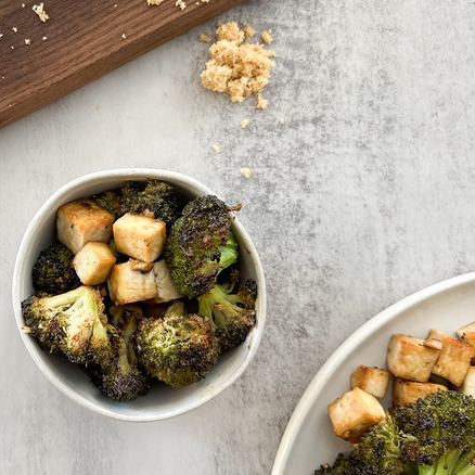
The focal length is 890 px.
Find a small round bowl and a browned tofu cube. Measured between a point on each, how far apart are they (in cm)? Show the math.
Small round bowl: at (77, 374), depth ≈ 45.0 cm
Browned tofu cube: at (451, 358), depth ≈ 45.5 cm
Difference across the image ≈ 19.2 cm
Depth difference = 45.5 - 45.0 = 0.5 cm
Straight-line distance = sqrt(difference across the image^2 + depth difference^2) = sqrt(19.2^2 + 0.5^2) = 19.2 cm
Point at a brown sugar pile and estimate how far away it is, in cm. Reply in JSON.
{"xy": [239, 64], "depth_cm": 50.2}
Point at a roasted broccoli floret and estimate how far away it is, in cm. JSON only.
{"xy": [201, 245], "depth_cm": 41.3}
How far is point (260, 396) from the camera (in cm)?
49.9
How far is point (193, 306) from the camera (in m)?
0.446
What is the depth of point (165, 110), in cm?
50.9
